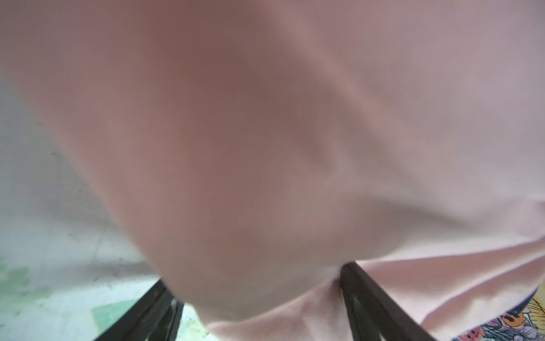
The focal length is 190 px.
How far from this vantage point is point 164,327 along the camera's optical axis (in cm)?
7.9

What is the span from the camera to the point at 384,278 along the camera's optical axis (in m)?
0.11

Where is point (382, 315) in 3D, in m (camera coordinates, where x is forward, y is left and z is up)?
(0.065, -0.039, -0.048)

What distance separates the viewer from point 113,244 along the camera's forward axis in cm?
7.8

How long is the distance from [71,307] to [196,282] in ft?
0.17

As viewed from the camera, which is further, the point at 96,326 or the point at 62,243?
the point at 96,326

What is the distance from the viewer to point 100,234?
7.4cm

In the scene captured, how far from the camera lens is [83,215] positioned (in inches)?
2.72

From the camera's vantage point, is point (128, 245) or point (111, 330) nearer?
point (111, 330)

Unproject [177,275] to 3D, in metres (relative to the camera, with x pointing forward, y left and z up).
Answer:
(0.085, 0.039, -0.046)

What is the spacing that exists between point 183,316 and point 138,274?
4.4cm

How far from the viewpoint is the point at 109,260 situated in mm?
80

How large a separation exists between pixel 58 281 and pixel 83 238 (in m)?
0.02

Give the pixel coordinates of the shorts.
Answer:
(265, 132)

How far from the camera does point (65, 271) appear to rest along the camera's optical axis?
7.5cm

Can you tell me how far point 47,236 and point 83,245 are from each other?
0.42 inches

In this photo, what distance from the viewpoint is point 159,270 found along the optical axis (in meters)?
0.09

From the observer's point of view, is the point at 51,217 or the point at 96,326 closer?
the point at 51,217
